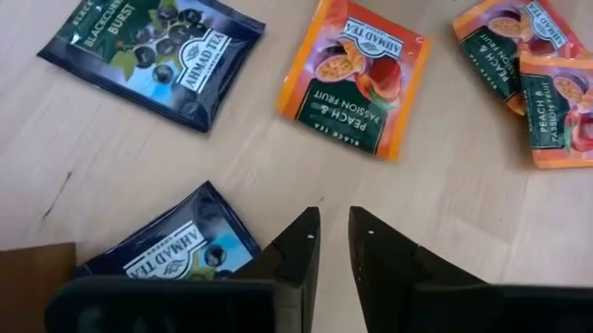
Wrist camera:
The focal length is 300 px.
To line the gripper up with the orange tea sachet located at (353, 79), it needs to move 1.7 cm right.
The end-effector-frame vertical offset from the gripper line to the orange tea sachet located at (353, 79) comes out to 4.7 cm up.
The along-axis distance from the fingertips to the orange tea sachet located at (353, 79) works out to 6.2 cm.
